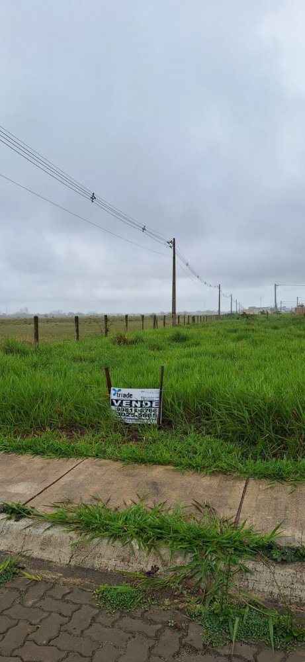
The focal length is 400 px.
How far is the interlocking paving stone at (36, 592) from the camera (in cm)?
218.9
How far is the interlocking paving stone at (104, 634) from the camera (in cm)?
187.7
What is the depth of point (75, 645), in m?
1.834
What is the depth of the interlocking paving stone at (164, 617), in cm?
198.9
